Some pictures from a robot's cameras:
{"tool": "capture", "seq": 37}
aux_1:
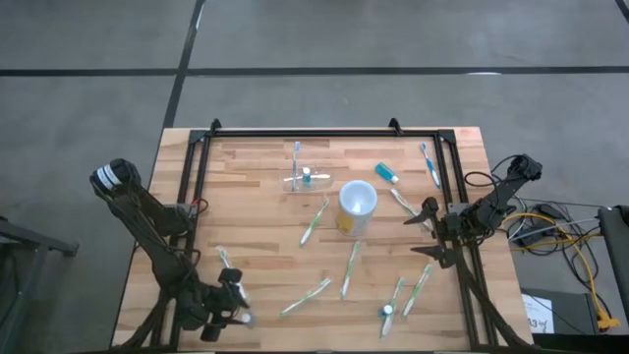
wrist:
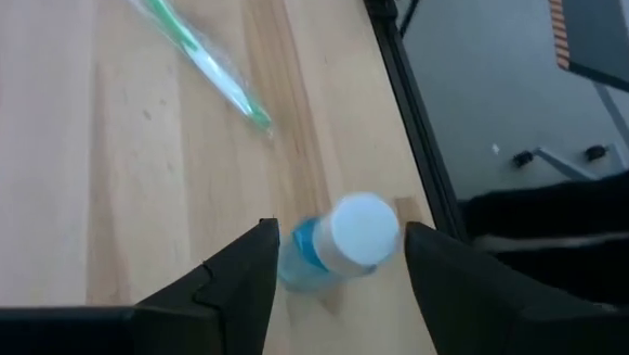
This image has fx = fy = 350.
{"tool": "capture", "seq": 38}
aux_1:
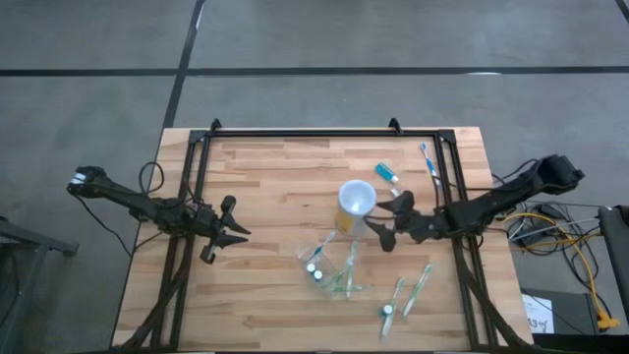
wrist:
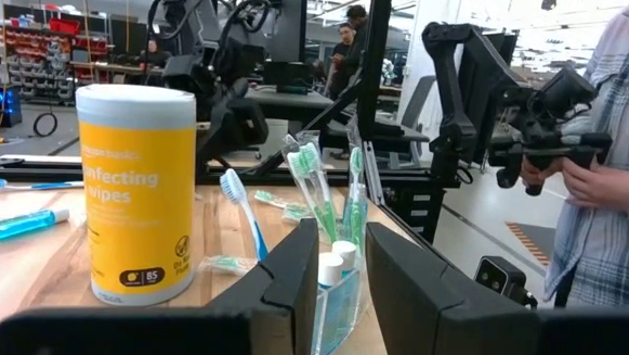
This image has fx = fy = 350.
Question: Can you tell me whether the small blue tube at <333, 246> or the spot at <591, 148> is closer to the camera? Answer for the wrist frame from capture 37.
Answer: The nearer one is the small blue tube at <333, 246>.

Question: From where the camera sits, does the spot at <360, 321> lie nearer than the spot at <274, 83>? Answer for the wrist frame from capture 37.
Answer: Yes.

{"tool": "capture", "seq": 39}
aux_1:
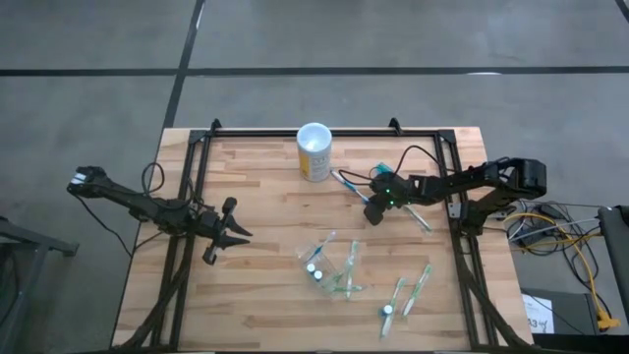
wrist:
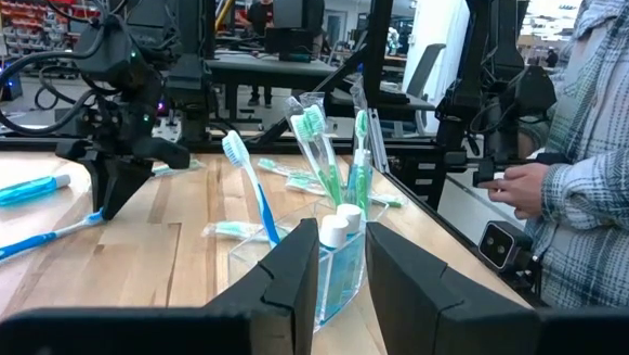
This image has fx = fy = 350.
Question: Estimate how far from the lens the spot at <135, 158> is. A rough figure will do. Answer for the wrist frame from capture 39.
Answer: I'd say 40 centimetres.

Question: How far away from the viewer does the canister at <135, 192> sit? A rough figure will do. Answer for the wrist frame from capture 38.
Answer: Looks like 25 centimetres.

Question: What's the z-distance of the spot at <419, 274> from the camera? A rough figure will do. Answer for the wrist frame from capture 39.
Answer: It's roughly 7 centimetres from the lens.

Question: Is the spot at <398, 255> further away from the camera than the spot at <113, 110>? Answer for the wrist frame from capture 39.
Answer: No.

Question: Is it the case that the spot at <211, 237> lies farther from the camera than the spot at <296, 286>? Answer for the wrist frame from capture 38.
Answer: Yes.

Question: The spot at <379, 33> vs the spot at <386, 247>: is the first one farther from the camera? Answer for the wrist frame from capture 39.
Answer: Yes.

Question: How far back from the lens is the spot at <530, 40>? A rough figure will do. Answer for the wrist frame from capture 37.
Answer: Its depth is about 171 centimetres.

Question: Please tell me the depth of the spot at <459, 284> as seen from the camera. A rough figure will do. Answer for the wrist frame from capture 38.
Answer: It's roughly 7 centimetres from the lens.

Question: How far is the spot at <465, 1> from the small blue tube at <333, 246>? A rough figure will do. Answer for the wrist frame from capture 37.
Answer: Estimated: 194 centimetres.

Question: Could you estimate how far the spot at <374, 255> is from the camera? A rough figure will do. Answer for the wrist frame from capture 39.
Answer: Around 9 centimetres.

